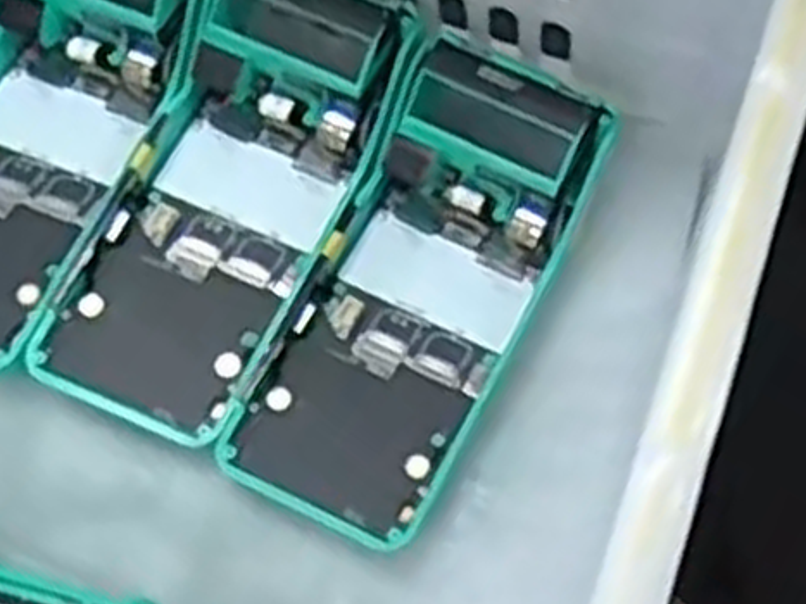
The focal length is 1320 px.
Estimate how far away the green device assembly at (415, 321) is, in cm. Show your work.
Edges: (531, 71), (306, 516)
Physical size ≈ 17.0 cm
Apparent size = √((531 − 306)² + (516 − 71)²) = 499 px
Distance from the camera = focal length × physical size ÷ apparent size = 1320 × 17.0 ÷ 499 = 45.0 cm
